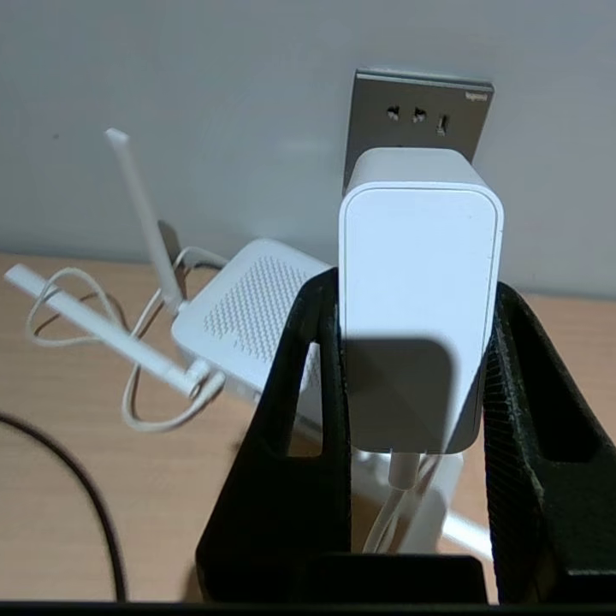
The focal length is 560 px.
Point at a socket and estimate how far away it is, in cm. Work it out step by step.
Location: (415, 109)
Edge pixels: (349, 128), (477, 141)
Apparent span = √((477 − 349)² + (141 − 128)²) = 129 px
Real span ≈ 8.7 cm
Depth = focal length × real span ÷ apparent span = 560 × 8.7 ÷ 129 = 37.8 cm
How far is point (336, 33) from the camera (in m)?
0.325
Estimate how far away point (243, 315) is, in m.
0.400
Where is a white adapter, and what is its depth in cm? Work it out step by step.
Location: (423, 212)
Edge pixels: (340, 300), (494, 300)
Apparent span = 494 − 340 = 154 px
Real span ≈ 2.9 cm
Depth = focal length × real span ÷ apparent span = 560 × 2.9 ÷ 154 = 10.5 cm
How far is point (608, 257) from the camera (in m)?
0.487
